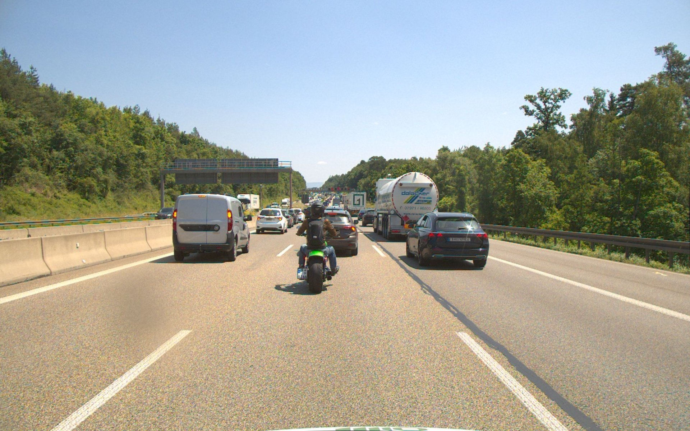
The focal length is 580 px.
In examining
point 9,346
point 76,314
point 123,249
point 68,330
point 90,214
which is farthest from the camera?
point 90,214

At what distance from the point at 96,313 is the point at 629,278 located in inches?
455

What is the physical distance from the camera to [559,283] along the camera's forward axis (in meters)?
12.6

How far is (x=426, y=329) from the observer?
7.51m

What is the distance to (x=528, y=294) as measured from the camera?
35.6 feet

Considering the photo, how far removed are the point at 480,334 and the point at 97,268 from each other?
11.0 m

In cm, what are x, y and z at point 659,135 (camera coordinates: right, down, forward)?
(2876, -682, 5404)

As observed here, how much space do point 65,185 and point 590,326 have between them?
79.5 meters

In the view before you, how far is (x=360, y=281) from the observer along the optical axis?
41.7 ft

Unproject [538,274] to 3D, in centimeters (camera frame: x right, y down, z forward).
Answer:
(469, 148, 1447)

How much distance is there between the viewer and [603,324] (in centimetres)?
797

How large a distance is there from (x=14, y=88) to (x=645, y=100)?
69.0m

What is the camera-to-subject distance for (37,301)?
9.45 meters

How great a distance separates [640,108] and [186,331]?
57.4 metres

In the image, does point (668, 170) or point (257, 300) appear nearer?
point (257, 300)

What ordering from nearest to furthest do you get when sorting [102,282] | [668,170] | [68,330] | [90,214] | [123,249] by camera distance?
[68,330], [102,282], [123,249], [668,170], [90,214]

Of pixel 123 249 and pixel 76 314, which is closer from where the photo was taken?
pixel 76 314

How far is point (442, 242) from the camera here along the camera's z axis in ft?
50.5

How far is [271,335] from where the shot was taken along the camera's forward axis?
723 cm

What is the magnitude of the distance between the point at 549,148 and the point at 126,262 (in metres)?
67.5

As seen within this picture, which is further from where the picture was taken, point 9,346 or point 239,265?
point 239,265

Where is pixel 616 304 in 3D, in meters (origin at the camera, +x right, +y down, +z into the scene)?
(4.47, 1.48, 9.76)

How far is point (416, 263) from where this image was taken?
17.2 m
